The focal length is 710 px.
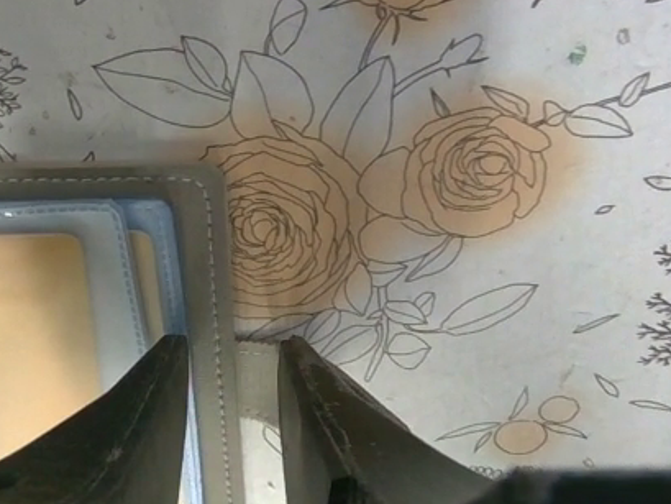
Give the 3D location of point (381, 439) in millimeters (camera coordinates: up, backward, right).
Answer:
(-24, -93, 6)

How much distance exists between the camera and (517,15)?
0.125m

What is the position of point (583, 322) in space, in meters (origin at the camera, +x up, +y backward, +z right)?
(-0.015, -0.155, 0.050)

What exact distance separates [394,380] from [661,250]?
0.194 ft

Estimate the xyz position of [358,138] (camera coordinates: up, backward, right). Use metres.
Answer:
(0.021, -0.134, 0.004)

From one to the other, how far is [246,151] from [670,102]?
2.96 inches

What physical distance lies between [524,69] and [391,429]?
0.226 ft

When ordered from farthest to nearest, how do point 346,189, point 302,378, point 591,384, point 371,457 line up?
point 591,384 > point 346,189 > point 302,378 > point 371,457

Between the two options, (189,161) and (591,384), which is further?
(591,384)

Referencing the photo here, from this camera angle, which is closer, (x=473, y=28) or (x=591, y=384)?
(x=473, y=28)

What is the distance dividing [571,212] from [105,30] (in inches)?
3.67

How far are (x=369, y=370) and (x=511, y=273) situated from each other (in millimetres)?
37

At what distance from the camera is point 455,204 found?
5.55 inches

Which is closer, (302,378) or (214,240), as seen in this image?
(302,378)

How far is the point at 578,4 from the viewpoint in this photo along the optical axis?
4.90 inches

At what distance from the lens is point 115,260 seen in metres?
0.137

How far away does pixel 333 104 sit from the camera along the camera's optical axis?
131 millimetres

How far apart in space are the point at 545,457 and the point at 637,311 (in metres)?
0.042

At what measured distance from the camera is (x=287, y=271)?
14.7 centimetres

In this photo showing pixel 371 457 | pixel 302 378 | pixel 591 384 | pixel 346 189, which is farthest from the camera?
pixel 591 384

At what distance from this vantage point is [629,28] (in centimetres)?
12.7

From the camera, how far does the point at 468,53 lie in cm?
12.7

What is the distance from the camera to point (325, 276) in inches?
5.83
